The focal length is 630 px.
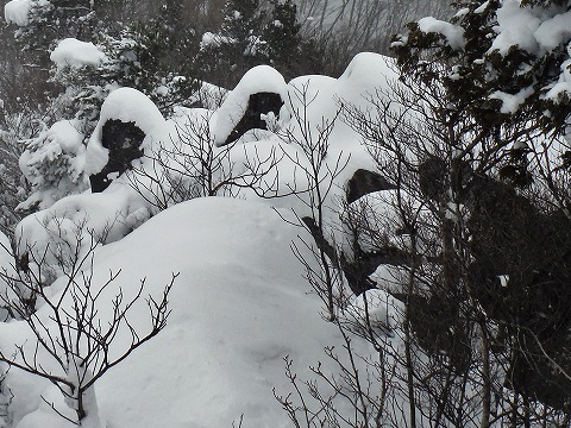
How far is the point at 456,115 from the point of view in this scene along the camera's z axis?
6785mm

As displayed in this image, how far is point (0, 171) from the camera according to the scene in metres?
18.8

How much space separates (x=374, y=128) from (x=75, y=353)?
4754mm

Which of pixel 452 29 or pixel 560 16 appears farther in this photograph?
pixel 452 29

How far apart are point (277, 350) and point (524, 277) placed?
271cm

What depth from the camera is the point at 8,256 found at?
929 centimetres

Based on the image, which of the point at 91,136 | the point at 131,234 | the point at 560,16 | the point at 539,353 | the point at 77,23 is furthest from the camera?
the point at 77,23

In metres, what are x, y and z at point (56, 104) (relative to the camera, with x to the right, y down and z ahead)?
(-6.03, -2.90, 16.05)

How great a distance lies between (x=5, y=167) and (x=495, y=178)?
16.0 meters

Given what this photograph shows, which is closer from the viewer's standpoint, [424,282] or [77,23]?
[424,282]

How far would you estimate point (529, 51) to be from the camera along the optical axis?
18.1 ft

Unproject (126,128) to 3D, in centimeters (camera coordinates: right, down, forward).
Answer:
(-335, -180, 1301)

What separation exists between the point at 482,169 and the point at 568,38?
5.65 ft

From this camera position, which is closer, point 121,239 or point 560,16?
point 560,16

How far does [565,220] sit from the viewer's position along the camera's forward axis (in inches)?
248

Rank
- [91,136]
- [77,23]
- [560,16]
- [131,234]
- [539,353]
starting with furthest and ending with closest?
[77,23] → [91,136] → [131,234] → [539,353] → [560,16]

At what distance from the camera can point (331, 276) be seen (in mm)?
7978

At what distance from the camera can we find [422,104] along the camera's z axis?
9281mm

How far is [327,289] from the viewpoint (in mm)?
7835

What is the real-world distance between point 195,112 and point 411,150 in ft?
25.7

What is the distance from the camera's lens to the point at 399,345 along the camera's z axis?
7.24 m

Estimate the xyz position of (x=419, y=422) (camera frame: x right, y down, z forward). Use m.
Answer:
(1.52, 2.39, 7.60)

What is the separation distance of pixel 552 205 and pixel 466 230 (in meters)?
0.83
